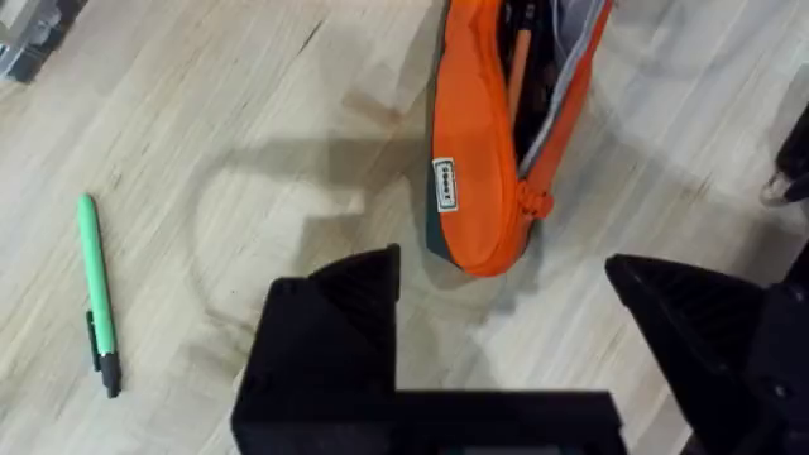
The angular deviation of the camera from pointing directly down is 9 degrees.
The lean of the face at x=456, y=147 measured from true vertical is 28 degrees.
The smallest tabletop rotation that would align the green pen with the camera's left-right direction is 83 degrees.
